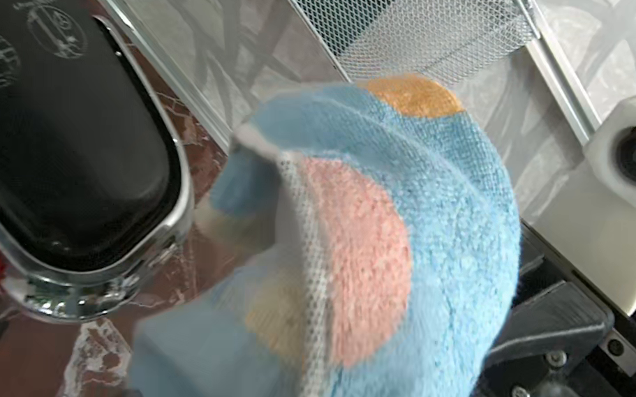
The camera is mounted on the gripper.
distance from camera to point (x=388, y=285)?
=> It's about 10.3cm away.
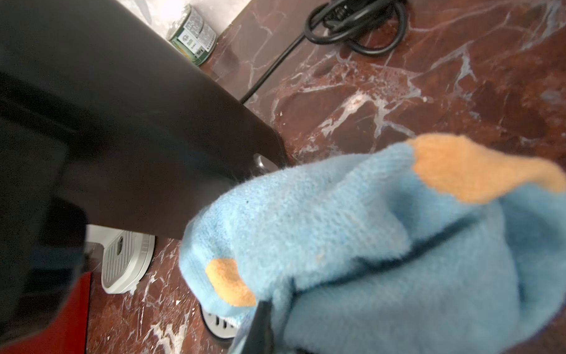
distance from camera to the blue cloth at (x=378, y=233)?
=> It's about 6.7cm away.
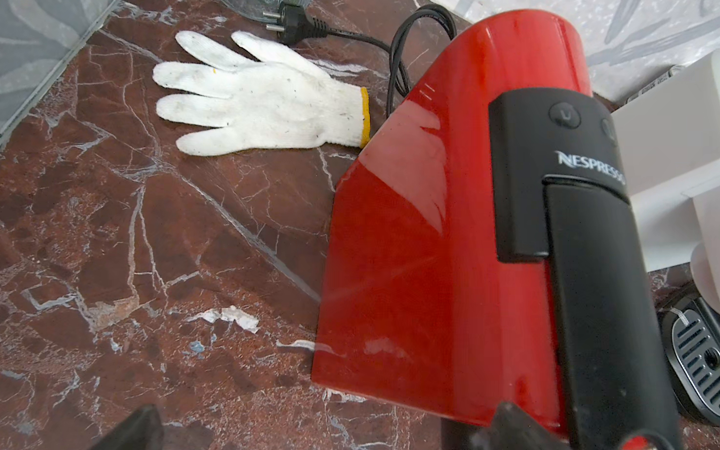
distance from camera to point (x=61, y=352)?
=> It's about 20.4cm away.
